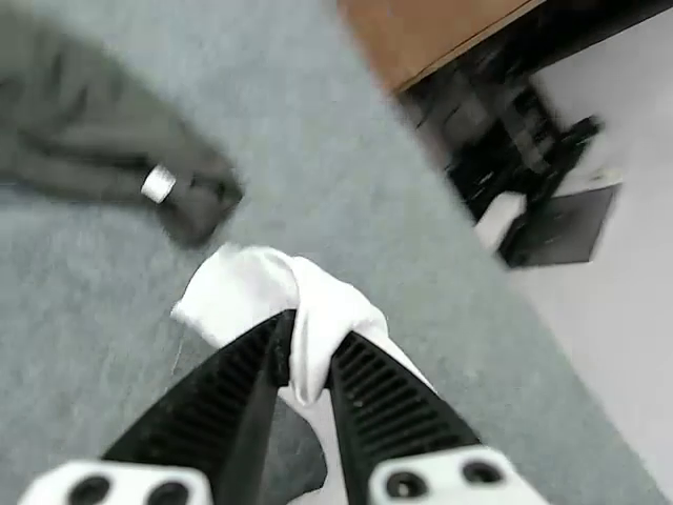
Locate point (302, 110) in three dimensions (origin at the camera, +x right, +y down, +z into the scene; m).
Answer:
(-0.019, -0.115, 0.408)

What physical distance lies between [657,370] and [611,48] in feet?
2.66

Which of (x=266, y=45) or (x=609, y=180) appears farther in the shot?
(x=609, y=180)

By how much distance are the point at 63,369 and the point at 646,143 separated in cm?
111.3

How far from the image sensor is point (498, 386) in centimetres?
44.9

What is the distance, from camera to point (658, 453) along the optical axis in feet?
2.17

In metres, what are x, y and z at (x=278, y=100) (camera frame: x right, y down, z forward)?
(-0.039, -0.122, 0.400)

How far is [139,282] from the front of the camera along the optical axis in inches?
12.69

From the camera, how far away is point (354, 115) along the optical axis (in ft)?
1.42

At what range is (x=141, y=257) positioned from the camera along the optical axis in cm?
32.6

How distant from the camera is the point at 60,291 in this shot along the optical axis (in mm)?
298

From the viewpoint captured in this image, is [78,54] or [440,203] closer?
[78,54]

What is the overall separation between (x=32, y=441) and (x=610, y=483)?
537 millimetres

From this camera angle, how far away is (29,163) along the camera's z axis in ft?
0.94

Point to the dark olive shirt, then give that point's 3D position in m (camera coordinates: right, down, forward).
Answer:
(83,147), at (-0.151, -0.061, 0.301)

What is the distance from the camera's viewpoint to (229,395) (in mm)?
98

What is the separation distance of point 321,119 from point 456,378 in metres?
0.26

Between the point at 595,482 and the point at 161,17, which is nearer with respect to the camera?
the point at 161,17
